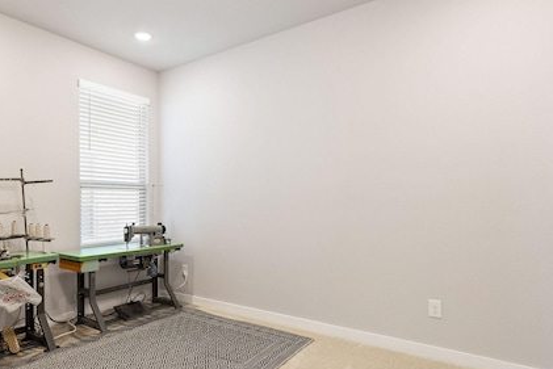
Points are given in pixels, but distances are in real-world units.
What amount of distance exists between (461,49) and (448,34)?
152 millimetres

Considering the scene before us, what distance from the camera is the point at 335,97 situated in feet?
11.2

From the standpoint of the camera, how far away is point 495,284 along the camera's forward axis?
9.03ft

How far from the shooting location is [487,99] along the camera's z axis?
2840mm

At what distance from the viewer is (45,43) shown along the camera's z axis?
131 inches

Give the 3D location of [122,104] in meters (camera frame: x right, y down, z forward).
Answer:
(-1.76, -0.91, 4.10)

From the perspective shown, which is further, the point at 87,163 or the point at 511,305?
the point at 87,163

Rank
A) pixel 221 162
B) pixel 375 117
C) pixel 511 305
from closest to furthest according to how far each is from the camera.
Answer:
pixel 511 305, pixel 375 117, pixel 221 162

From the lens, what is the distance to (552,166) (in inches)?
104

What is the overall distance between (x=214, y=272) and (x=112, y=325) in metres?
1.18

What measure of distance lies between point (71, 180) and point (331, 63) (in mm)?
2707

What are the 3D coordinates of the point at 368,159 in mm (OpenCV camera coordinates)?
(736, -196, 3238)

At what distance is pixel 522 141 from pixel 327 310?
192 cm

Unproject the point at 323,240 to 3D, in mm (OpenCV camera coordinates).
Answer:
(401, 514, 3390)

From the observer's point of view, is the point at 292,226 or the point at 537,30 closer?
the point at 537,30

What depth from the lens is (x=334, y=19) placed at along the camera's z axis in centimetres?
346

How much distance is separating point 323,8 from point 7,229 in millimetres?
3326

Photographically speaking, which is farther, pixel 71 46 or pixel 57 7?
pixel 71 46

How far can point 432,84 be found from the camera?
3.03 meters

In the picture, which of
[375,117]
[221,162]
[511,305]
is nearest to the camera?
[511,305]

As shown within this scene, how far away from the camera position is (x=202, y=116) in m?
4.17

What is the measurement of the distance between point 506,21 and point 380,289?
2.10m

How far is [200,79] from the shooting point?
4.21 metres
